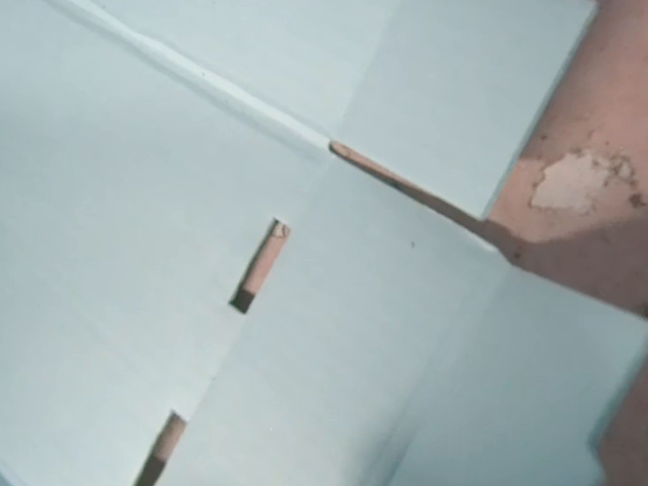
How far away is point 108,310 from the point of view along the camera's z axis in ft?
0.444

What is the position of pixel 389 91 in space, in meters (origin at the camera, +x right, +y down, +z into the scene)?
(0.014, -0.028, 0.118)

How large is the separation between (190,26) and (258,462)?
9.0cm

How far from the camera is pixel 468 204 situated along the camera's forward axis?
11.1 cm

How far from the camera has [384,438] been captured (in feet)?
0.359

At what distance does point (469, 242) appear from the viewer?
0.363 feet

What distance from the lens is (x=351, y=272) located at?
116 millimetres

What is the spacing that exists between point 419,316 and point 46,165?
9.6 centimetres

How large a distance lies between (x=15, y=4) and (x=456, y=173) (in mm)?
121

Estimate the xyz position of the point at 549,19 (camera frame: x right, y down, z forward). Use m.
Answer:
(0.043, -0.039, 0.108)

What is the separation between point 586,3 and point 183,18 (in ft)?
0.283

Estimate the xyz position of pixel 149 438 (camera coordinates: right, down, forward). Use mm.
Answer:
(-36, 39, 129)

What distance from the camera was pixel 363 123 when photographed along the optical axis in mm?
119

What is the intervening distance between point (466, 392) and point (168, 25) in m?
0.100

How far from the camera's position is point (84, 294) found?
0.138 metres

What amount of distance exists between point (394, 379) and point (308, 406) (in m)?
0.018

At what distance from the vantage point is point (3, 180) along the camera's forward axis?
0.151 m

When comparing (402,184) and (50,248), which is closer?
(402,184)

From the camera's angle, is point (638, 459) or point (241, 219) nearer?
point (638, 459)

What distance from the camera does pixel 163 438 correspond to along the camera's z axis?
127mm
